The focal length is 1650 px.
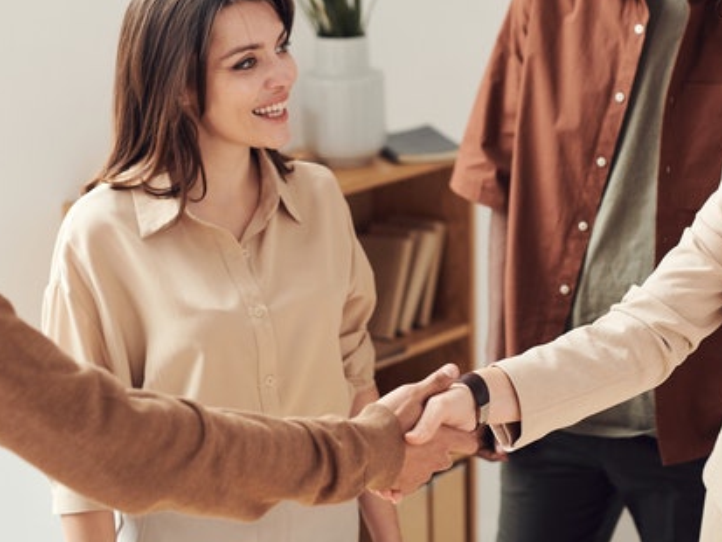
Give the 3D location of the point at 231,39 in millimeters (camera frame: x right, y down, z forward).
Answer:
(-202, -363, 2595)

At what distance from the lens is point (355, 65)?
12.4ft

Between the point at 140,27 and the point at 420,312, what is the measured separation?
158cm

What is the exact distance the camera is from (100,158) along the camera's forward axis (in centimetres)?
360

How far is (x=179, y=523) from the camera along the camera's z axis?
8.34 ft

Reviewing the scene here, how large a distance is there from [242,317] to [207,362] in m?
0.09

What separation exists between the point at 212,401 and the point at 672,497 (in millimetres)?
941

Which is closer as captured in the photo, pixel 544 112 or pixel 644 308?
pixel 644 308

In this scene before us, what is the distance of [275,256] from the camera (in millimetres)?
2607

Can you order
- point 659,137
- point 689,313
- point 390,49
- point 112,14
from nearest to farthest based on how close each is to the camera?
point 689,313, point 659,137, point 112,14, point 390,49

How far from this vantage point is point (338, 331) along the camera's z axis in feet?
8.75

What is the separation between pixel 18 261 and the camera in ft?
11.2

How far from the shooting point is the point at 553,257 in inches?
119

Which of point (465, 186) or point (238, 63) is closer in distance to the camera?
point (238, 63)

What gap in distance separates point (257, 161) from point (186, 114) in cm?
16

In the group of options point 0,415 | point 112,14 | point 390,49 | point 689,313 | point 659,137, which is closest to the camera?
point 0,415

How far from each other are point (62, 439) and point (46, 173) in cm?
175

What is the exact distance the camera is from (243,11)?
2.60m

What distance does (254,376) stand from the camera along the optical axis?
253cm

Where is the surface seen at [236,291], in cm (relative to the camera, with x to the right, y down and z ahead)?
(-19, 3, 254)

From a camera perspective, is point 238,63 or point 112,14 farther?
point 112,14

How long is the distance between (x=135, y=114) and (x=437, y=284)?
157cm

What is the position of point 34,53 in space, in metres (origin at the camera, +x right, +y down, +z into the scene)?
(-0.67, -0.44, 3.39)
